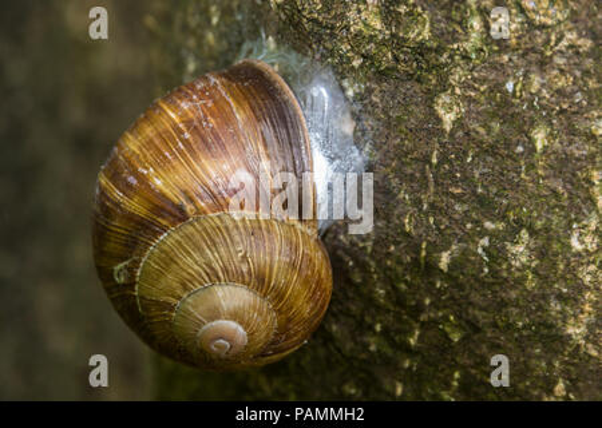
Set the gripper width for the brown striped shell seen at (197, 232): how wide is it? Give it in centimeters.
3.9 centimeters.
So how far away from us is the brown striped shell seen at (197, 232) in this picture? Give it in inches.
4.6 inches.
